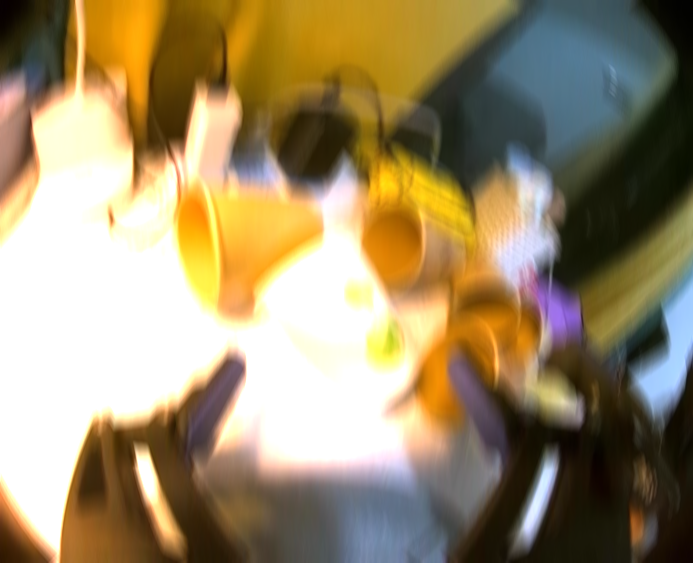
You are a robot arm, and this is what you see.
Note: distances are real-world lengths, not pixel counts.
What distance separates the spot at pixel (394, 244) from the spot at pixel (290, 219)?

10.6cm

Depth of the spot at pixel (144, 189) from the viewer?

15.8cm

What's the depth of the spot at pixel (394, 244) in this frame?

22.4cm

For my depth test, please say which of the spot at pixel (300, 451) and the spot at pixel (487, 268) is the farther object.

the spot at pixel (487, 268)

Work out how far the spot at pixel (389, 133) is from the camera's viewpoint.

24.8cm

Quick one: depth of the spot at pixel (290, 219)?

14.7cm

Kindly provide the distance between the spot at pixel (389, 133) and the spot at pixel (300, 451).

29.1cm

